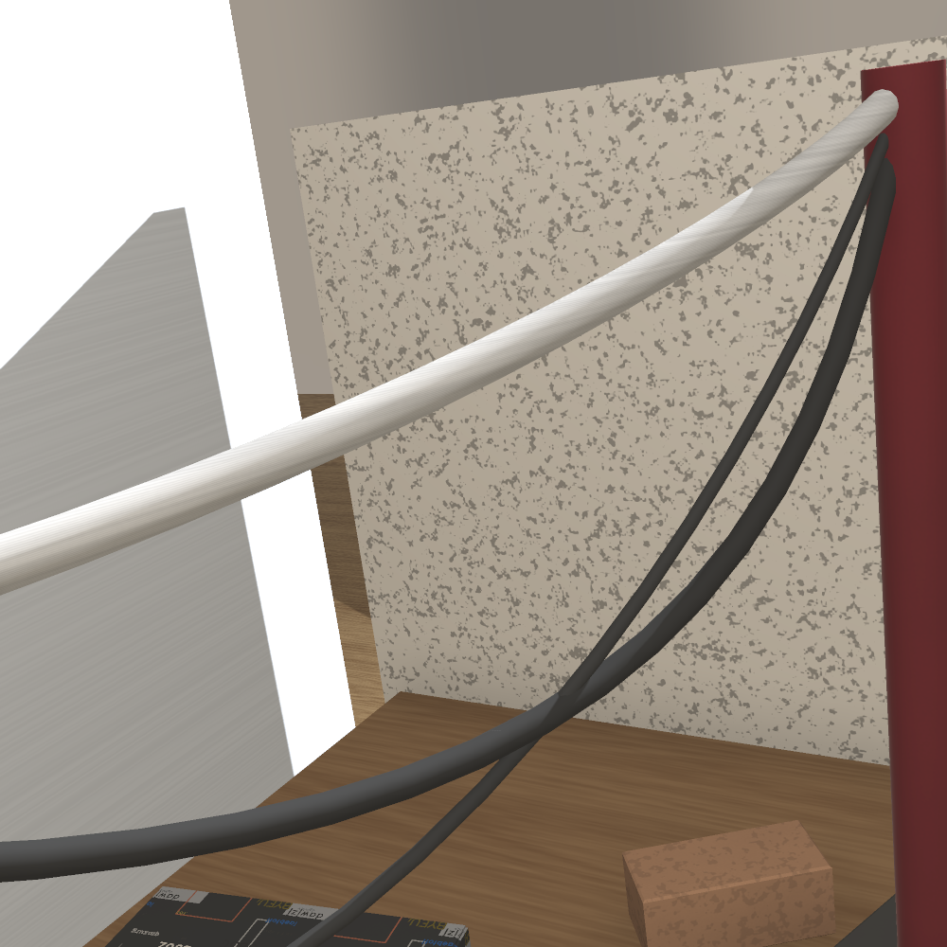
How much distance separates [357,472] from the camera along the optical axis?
2.147 feet

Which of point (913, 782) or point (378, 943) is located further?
point (378, 943)

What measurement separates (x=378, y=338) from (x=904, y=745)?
34.9 cm

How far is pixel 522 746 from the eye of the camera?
0.250 metres

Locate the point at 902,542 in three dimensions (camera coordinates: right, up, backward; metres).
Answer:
(0.116, -0.019, -0.335)

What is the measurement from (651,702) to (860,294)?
0.337 metres

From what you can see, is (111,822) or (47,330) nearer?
(47,330)

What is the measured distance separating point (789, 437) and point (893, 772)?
0.402 feet

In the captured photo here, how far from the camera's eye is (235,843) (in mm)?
208

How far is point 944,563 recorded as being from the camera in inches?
13.18

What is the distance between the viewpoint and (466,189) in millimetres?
570

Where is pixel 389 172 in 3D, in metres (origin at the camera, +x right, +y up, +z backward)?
(-0.040, 0.142, -0.588)

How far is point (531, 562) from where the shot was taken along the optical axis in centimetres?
61.5

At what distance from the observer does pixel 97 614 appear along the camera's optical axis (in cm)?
56.9

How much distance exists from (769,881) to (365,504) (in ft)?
0.989

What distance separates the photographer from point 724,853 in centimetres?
45.5

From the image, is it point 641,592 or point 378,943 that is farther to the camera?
point 378,943
